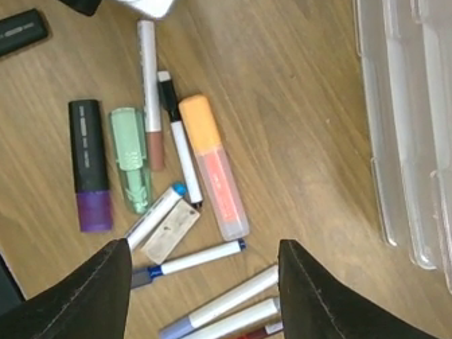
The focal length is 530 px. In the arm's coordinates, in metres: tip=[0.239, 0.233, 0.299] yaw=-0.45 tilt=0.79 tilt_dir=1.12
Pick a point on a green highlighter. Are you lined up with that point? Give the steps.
Green highlighter: at (127, 119)
Where the gripper would land if lowered straight down: (216, 179)
Error right in the picture ≈ -0.069 m
Error up in the picture ≈ 0.049 m
Picture right, in the arm's axes = (cos(yaw), sin(yaw)) = (cos(-0.45), sin(-0.45)) = (0.900, -0.435)
Picture up, in the arm's axes = (-sin(yaw), cos(yaw)) = (0.435, 0.900)
Move = error right * picture right + error up * picture up = -0.069 * (0.900, -0.435) + 0.049 * (0.435, 0.900) = (-0.041, 0.074) m
New position = tip + move = (0.239, 0.233) + (-0.041, 0.074) = (0.198, 0.307) m
Length of the move = sqrt((-0.041)^2 + 0.074^2) = 0.085 m
Lined up (within 0.02 m)? 0.085 >= 0.02, so no
